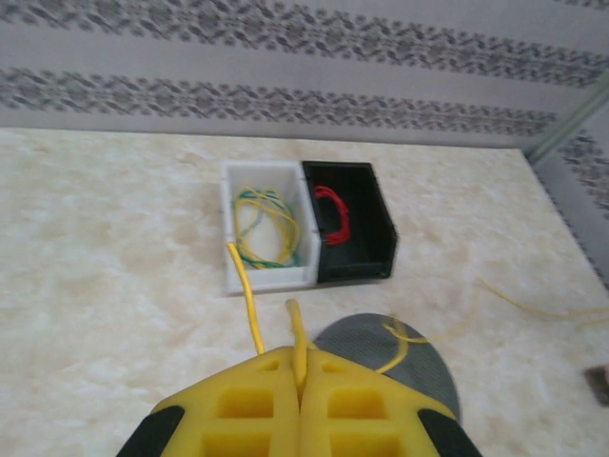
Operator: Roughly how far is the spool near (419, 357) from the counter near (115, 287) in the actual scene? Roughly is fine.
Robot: 39 centimetres
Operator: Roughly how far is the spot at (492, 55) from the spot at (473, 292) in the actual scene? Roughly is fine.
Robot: 40 centimetres
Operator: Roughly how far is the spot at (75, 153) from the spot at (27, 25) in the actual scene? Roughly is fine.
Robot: 18 centimetres
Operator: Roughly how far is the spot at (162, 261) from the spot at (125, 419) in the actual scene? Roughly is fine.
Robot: 20 centimetres
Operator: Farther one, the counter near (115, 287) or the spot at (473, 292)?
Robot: the spot at (473, 292)
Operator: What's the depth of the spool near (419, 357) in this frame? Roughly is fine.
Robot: 46 centimetres
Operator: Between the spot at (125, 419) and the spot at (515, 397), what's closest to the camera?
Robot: the spot at (125, 419)
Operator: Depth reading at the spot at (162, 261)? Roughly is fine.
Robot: 51 centimetres
